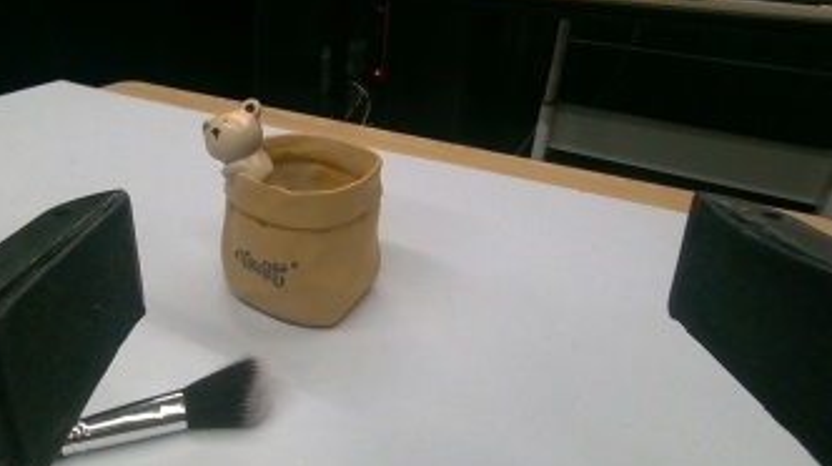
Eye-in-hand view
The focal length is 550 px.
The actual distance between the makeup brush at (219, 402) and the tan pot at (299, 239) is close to 7.6 cm.
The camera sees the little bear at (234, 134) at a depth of 24.8 cm.
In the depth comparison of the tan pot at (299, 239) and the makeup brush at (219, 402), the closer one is the makeup brush.
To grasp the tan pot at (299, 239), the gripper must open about 7.6 cm.
